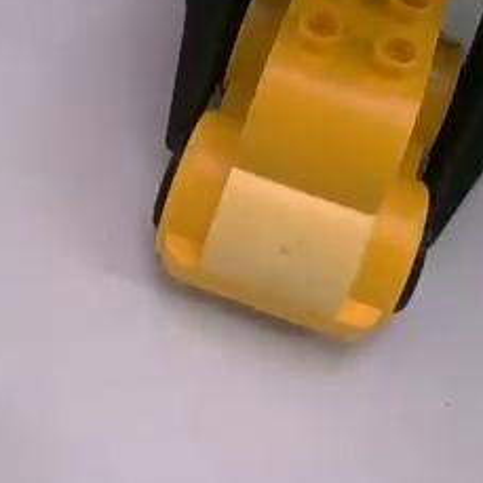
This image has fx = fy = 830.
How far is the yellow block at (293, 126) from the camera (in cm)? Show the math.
Actual size: about 4.6 cm
Edges: (223, 102), (418, 171)
Apparent size = sqrt((418 - 223)^2 + (171 - 102)^2) = 207 px
Depth = focal length * actual size / apparent size = 830 * 4.6 / 207 = 18.4 cm
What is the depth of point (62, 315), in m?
0.195
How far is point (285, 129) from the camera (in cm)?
16.7
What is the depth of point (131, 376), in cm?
18.8
